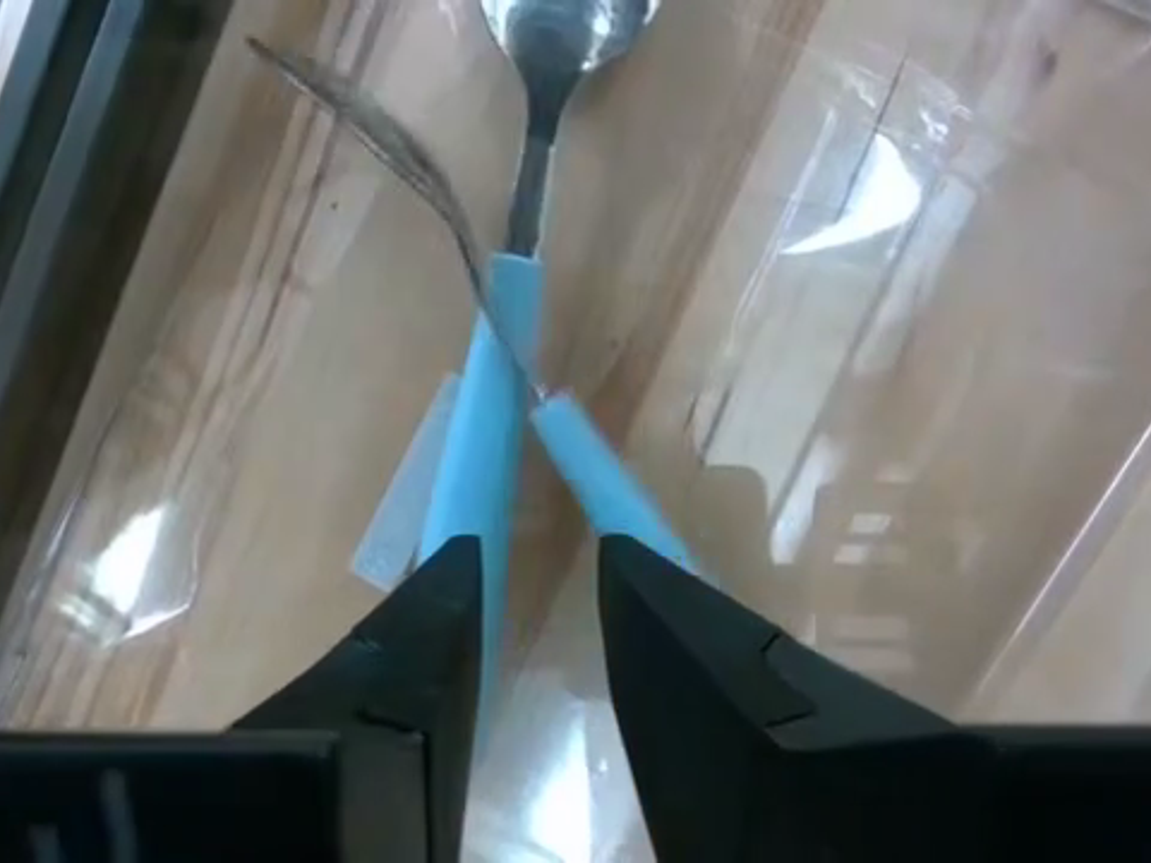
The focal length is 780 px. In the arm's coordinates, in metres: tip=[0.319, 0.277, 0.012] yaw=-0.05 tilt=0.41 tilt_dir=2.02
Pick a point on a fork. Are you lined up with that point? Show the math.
Fork: pixel (595, 471)
Where the gripper would land: (551, 566)
Offset right in the picture ≈ 0.007 m
Offset up in the picture ≈ 0.014 m
Picture right, in the arm's axes = (cos(yaw), sin(yaw)) = (cos(-0.05), sin(-0.05)) = (0.999, -0.050)
Picture up, in the arm's axes = (-sin(yaw), cos(yaw)) = (0.050, 0.999)
Move = offset right * picture right + offset up * picture up = 0.007 * (0.999, -0.050) + 0.014 * (0.050, 0.999) = (0.008, 0.014) m
New position = tip + move = (0.319, 0.277) + (0.008, 0.014) = (0.327, 0.291) m
Distance to move = sqrt(0.008^2 + 0.014^2) = 0.016 m
Lined up (within 0.02 m)? 0.016 < 0.02, so yes
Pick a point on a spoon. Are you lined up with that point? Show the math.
Spoon: pixel (507, 348)
Where the gripper would land: (551, 566)
Offset right in the picture ≈ -0.006 m
Offset up in the picture ≈ 0.032 m
Picture right, in the arm's axes = (cos(yaw), sin(yaw)) = (cos(-0.05), sin(-0.05)) = (0.999, -0.050)
Picture up, in the arm's axes = (-sin(yaw), cos(yaw)) = (0.050, 0.999)
Move = offset right * picture right + offset up * picture up = -0.006 * (0.999, -0.050) + 0.032 * (0.050, 0.999) = (-0.004, 0.032) m
New position = tip + move = (0.319, 0.277) + (-0.004, 0.032) = (0.315, 0.309) m
Distance to move = sqrt((-0.004)^2 + 0.032^2) = 0.032 m
Lined up (within 0.02 m)? 0.032 >= 0.02, so no
